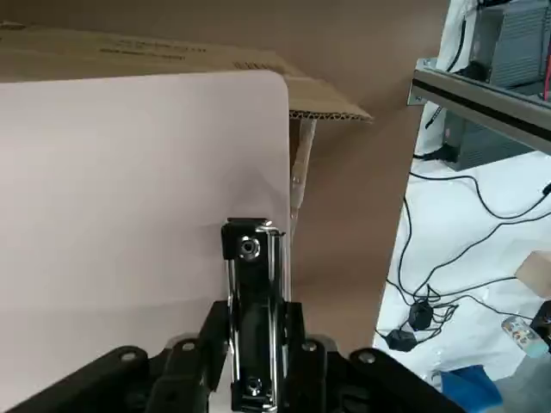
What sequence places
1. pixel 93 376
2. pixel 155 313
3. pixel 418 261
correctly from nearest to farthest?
pixel 93 376 < pixel 155 313 < pixel 418 261

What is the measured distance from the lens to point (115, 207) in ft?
0.46

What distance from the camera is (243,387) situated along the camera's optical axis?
5.88 inches

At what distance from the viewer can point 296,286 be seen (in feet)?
2.50

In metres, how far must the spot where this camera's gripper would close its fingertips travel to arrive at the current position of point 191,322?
0.03

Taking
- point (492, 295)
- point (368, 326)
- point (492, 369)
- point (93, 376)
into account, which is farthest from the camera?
point (492, 369)

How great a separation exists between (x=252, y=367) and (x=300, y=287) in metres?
0.64

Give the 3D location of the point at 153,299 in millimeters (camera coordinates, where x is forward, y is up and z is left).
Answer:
(152, -41, 56)

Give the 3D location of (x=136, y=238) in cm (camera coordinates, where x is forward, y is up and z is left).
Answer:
(14.5, -1.2, 6.1)

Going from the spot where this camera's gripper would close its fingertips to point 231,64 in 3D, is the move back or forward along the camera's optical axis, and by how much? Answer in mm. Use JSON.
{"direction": "forward", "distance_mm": 187}

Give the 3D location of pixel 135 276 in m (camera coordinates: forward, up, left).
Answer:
(0.149, -0.029, 0.063)

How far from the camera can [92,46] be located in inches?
13.03

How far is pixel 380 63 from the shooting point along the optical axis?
0.53m

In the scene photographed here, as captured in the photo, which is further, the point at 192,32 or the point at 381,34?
the point at 381,34

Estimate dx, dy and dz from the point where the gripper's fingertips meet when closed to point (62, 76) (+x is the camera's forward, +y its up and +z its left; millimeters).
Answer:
(63, 140, 134)

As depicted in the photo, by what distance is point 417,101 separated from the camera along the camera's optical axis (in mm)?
584

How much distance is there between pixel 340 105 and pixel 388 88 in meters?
0.36

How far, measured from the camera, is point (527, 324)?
1.10 m

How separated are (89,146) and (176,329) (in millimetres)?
90

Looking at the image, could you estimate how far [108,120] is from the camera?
132 mm

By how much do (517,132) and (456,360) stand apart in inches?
41.58

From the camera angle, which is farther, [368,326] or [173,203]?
[368,326]

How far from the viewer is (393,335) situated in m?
0.96

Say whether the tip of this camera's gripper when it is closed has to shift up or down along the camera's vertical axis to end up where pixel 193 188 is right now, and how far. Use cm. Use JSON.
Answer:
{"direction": "up", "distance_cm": 6.0}

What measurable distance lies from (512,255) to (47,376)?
106.0 cm

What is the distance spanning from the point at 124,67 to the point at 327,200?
461 mm

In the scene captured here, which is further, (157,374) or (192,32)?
(192,32)
